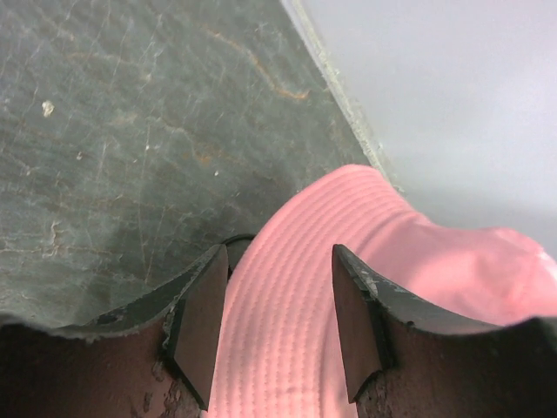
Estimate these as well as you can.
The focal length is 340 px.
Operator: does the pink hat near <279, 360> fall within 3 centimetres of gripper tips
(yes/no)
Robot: no
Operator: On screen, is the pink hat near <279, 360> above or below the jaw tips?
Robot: below
